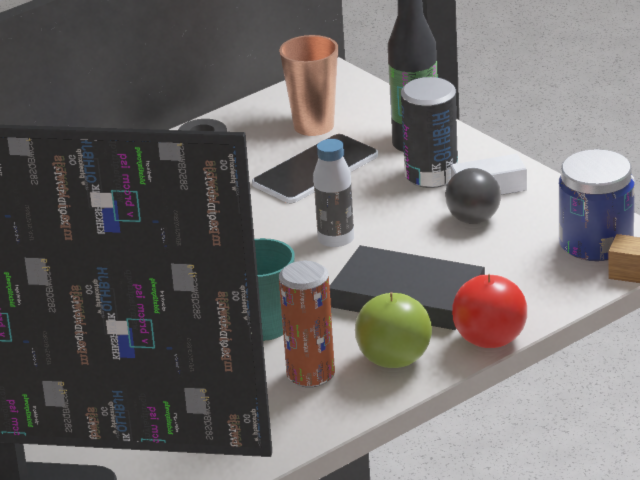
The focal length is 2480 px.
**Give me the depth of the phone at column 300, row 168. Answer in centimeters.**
307 cm

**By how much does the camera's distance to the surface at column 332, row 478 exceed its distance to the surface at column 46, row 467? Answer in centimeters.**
109 cm

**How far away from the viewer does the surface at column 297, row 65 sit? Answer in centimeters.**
309 cm

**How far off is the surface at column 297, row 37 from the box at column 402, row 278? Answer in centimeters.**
47 cm

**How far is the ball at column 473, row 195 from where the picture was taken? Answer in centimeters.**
291 cm

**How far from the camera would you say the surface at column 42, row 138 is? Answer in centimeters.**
226 cm

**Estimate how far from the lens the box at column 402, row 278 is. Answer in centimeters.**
281 cm

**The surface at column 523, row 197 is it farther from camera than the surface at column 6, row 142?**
yep

